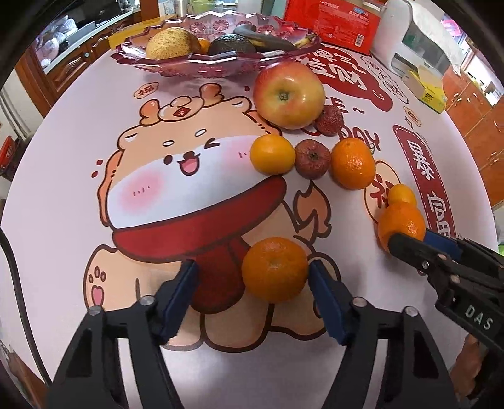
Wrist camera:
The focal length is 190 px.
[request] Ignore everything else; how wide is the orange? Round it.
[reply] 4 centimetres
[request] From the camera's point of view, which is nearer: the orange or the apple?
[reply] the orange
